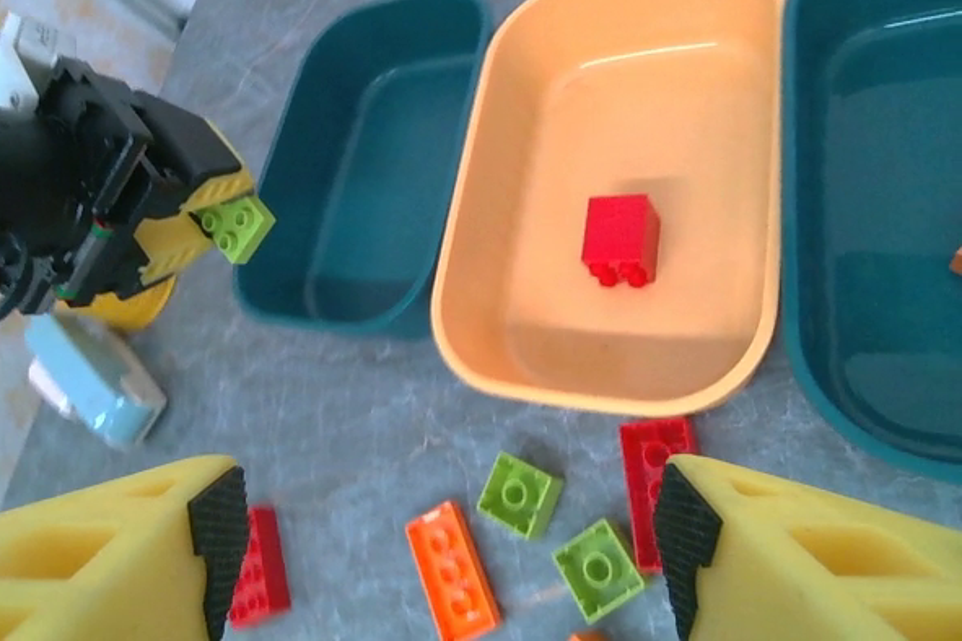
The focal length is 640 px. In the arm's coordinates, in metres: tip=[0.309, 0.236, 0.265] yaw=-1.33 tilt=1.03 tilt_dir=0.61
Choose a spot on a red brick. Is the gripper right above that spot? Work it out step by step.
Red brick: at (624, 238)
Where the gripper would land: (735, 540)
Error right in the picture ≈ -0.022 m
Error up in the picture ≈ 0.141 m
Picture right, in the arm's axes = (cos(yaw), sin(yaw)) = (cos(-1.33), sin(-1.33)) = (0.238, -0.971)
Picture up, in the arm's axes = (-sin(yaw), cos(yaw)) = (0.971, 0.238)
Move = error right * picture right + error up * picture up = -0.022 * (0.238, -0.971) + 0.141 * (0.971, 0.238) = (0.132, 0.055) m
New position = tip + move = (0.309, 0.236) + (0.132, 0.055) = (0.441, 0.291) m
Length of the move = sqrt(0.132^2 + 0.055^2) = 0.143 m
Lined up (within 0.02 m)? 0.143 >= 0.02, so no
